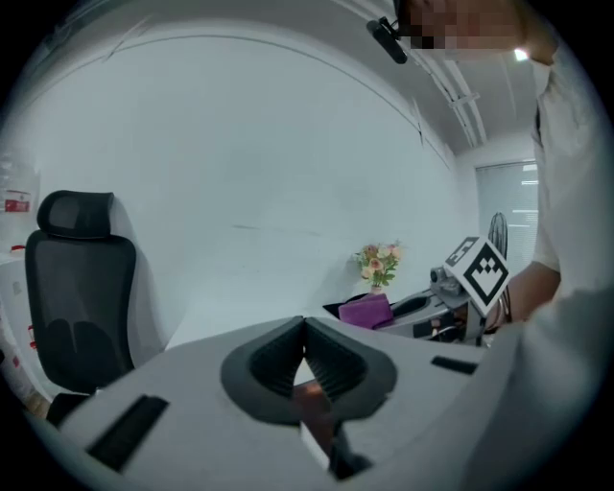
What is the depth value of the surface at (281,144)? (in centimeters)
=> 47.6 centimeters
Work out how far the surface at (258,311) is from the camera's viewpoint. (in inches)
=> 19.5 inches
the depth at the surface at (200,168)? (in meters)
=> 0.378 meters
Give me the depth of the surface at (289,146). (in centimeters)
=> 48.8 centimeters
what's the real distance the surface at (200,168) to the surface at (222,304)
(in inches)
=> 18.4 inches
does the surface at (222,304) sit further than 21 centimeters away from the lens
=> yes
